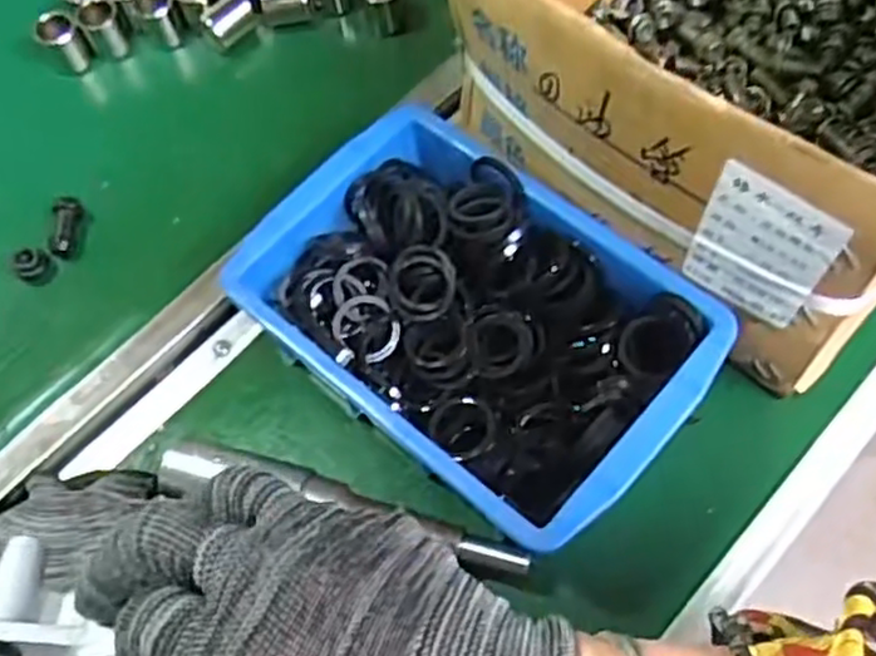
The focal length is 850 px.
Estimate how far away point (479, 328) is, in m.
0.373
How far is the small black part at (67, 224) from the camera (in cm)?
46.3
